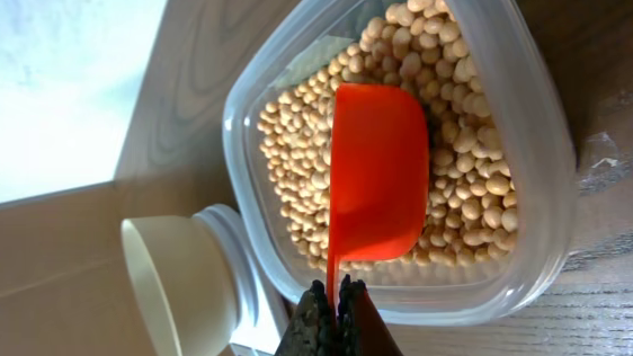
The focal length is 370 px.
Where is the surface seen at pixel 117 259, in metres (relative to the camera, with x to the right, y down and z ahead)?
(-0.560, 0.230, 1.032)

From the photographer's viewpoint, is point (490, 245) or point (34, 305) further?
point (34, 305)

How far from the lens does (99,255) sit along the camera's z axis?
101.2 cm

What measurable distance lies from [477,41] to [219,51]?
30.2 centimetres

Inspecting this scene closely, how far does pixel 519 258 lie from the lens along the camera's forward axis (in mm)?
89

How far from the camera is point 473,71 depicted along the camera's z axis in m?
0.11

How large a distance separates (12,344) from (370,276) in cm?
111.1

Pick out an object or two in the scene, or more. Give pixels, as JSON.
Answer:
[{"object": "orange scoop", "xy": [379, 176]}]

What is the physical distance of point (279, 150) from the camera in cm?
20.0

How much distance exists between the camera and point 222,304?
0.33 meters

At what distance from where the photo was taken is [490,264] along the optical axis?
11.3 centimetres

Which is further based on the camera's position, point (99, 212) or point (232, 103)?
point (99, 212)

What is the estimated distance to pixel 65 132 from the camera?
0.66 m

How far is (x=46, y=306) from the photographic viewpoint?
0.93 m

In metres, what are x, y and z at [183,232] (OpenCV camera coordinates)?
(-0.124, 0.051, 0.341)

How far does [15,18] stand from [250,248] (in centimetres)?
33.2

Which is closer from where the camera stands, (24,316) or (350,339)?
(350,339)

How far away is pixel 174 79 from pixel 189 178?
13.0 cm
